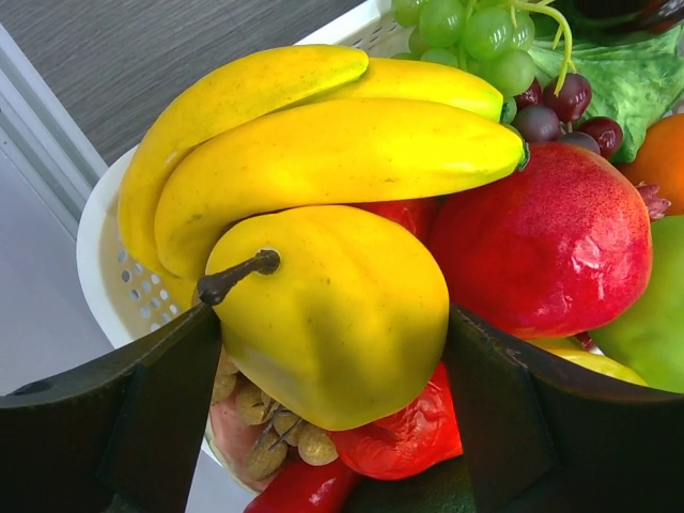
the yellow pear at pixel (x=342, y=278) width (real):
7 cm
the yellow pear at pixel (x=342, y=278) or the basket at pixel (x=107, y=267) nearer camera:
The yellow pear
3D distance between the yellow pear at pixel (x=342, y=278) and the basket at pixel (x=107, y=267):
16 cm
